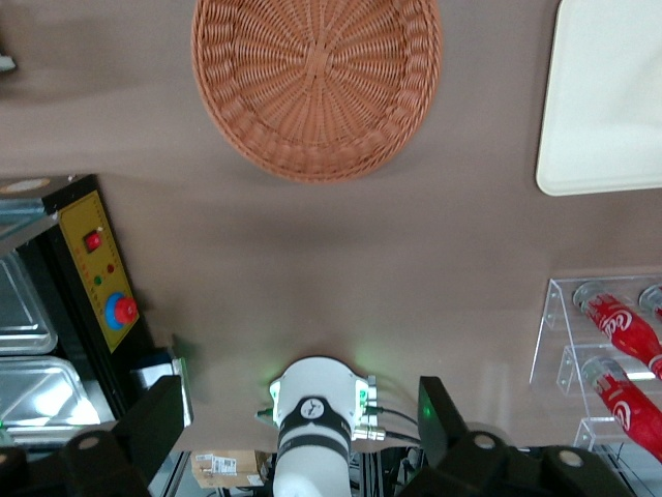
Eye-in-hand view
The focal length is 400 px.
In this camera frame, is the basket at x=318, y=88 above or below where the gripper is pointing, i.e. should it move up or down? up
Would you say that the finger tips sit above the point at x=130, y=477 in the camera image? yes
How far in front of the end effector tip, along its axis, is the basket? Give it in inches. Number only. 15.6
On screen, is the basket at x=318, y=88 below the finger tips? no
